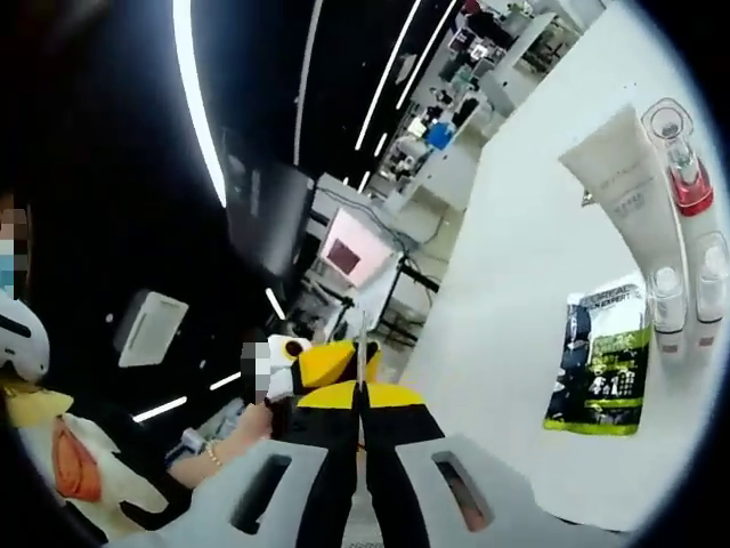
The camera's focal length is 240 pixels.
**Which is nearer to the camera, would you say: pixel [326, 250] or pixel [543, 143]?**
pixel [543, 143]

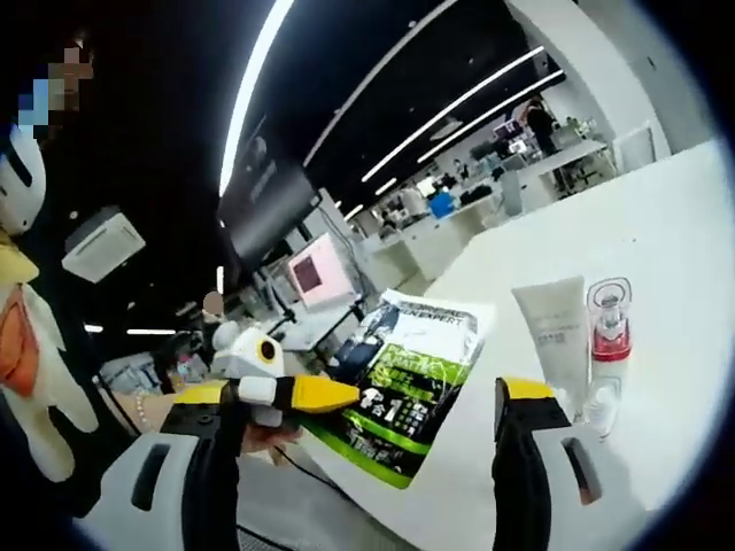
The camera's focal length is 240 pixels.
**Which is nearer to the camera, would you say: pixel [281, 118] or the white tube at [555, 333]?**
white tube at [555, 333]

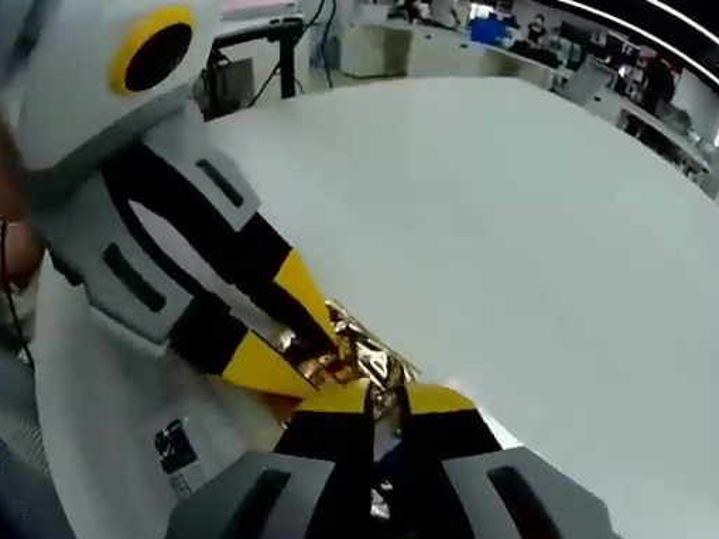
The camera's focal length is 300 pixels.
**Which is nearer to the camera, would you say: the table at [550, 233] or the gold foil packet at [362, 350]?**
gold foil packet

